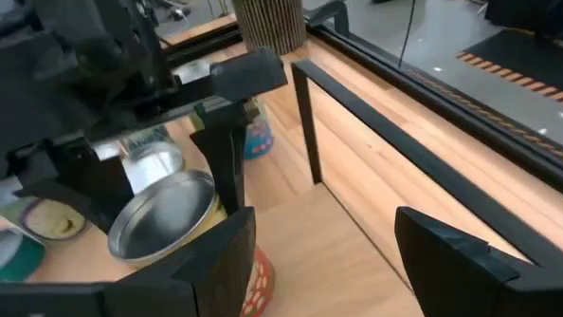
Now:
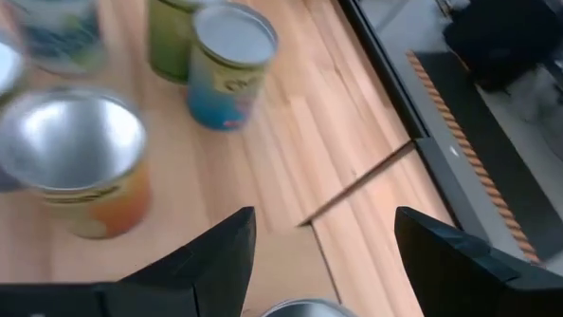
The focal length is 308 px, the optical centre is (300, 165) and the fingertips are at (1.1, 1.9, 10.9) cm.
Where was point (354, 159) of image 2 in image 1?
[367, 138]
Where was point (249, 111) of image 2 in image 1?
[271, 136]
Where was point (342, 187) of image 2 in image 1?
[363, 159]
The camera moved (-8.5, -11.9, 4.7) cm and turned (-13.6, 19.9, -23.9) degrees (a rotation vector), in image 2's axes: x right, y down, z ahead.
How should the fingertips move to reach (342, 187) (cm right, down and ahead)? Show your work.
In image 1: (363, 159)
Lens distortion: small
With the camera's turn undone = (363, 159) rotated by (13.6, -19.9, 23.9) degrees = (270, 90)
Disparity in y = 90 − 187 = -97 px
Pixels from centre = 90 − 165 = -75 px
Depth = (focal length × move down − pixels from centre × move ahead) / disparity = (308 × (-11.9) − (-75) × 4.7) / (-97) = (-3665.2 − (-352.5)) / (-97) = -3312.7 / (-97) = 34.2 cm
Right of the camera = (x − centre x) × depth / focal length = (342 − 300) × 34.2 / 308 = 4.7 cm
Down from the camera = (y − centre y) × depth / focal length = (187 − 165) × 34.2 / 308 = 2.4 cm
From the fingertips = (right, down, depth) − fingertips = (4.7, 2.4, 34.2) − (1.1, 1.9, 10.9) = (3.6, 0.5, 23.3) cm
Between the fingers? no
